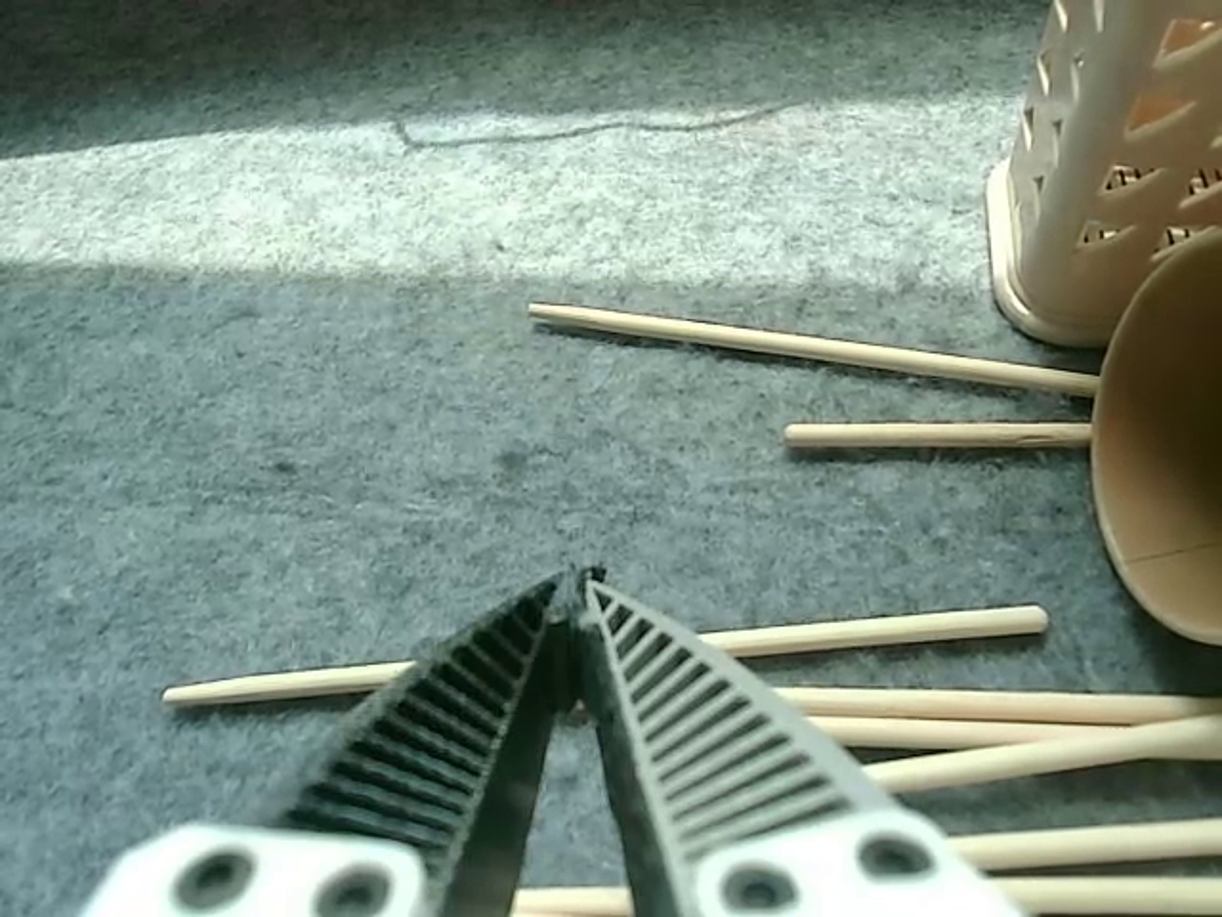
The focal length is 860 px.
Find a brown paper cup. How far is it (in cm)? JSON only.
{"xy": [1156, 428], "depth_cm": 18.9}
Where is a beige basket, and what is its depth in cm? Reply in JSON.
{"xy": [1110, 180], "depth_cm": 18.3}
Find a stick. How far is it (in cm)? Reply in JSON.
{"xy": [600, 319], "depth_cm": 23.9}
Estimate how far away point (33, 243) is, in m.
0.304
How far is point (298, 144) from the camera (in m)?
0.314
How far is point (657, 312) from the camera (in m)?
0.243
